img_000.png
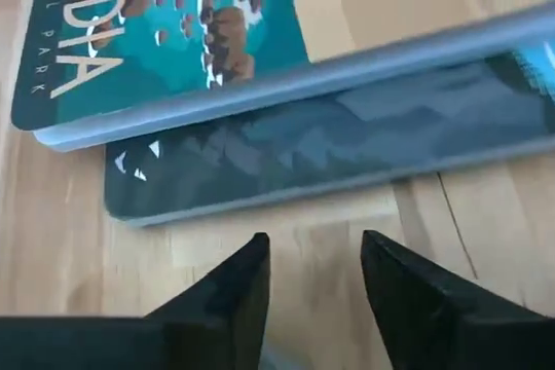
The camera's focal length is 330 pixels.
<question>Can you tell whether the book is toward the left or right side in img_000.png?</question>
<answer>Right.</answer>
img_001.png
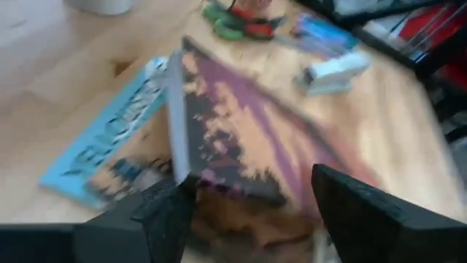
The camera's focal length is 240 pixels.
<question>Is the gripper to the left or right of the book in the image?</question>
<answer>Right.</answer>
